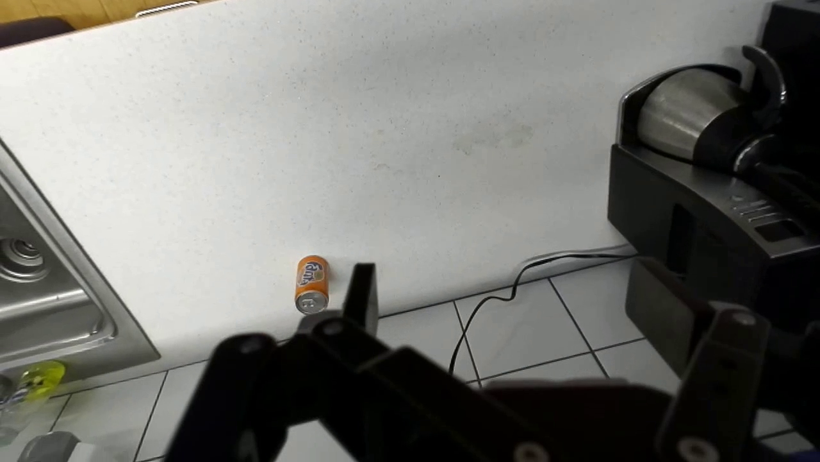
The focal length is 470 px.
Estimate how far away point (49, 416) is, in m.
0.916
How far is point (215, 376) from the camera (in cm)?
9.6
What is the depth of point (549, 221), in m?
0.897
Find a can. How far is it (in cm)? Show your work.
Location: (311, 271)
Opposite edges: (296, 284), (328, 284)
Apparent size = 328 - 296 = 32 px
True size ≈ 5.3 cm
Depth = focal length · true size / apparent size = 470 · 5.3 / 32 = 77.8 cm
